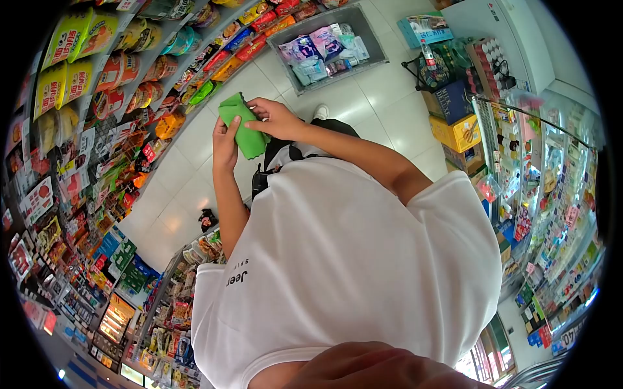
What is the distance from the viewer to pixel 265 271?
228 mm

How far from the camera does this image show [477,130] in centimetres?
92.9

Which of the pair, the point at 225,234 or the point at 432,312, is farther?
the point at 225,234

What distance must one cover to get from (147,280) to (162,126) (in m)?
2.508

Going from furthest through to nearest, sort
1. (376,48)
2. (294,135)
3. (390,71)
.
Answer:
(390,71) → (376,48) → (294,135)

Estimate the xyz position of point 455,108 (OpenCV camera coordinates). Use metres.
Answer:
(0.955, -0.567, 0.919)

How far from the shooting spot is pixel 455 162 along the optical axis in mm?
1263

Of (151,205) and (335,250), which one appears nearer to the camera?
(335,250)

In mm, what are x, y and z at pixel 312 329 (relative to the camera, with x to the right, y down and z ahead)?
(5, 122, 154)

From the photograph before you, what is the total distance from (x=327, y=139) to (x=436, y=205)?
0.766 ft

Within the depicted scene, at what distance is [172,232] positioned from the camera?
1981mm

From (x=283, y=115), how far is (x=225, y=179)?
0.649ft

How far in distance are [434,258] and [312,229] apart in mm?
145

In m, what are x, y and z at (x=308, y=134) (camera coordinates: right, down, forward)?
(0.005, -0.121, 0.377)

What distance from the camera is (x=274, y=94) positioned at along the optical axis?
1.304m

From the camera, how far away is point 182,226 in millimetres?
1948

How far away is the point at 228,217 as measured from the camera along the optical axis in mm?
422

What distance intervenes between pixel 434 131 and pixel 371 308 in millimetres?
1639

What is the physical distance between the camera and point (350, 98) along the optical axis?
4.258 feet

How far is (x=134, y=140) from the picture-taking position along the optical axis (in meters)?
1.000

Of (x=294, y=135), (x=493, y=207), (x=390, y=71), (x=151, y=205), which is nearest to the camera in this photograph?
(x=294, y=135)

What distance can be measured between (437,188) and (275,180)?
0.284 meters

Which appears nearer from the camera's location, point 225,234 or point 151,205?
point 225,234
